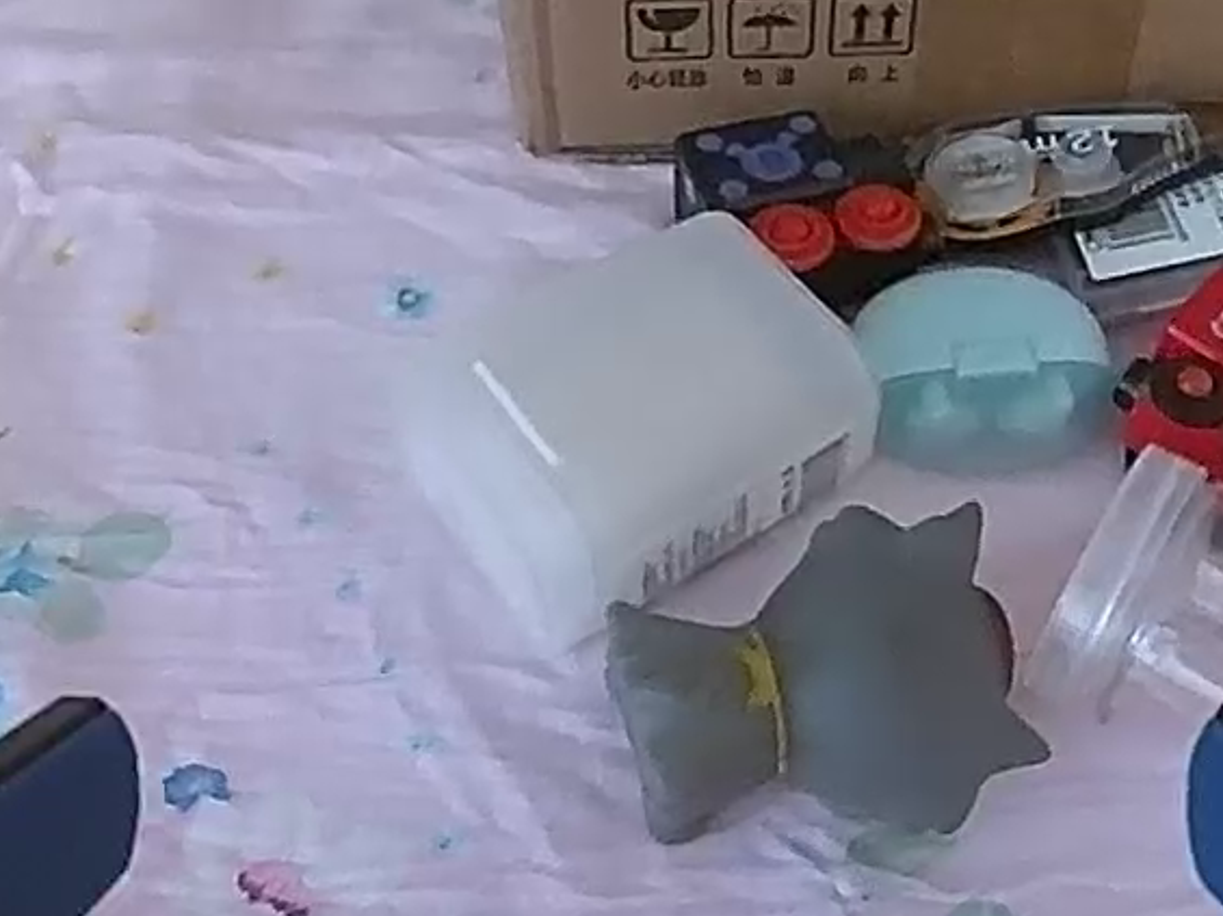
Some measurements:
<question>Suppose the grey spiky toy moved straight down the image without any sideways drift. Would it end up in the left half of the frame?</question>
<answer>no</answer>
<question>Which side of the grey spiky toy would you tap to send it away from the middle of the picture, left or right?</question>
<answer>left</answer>
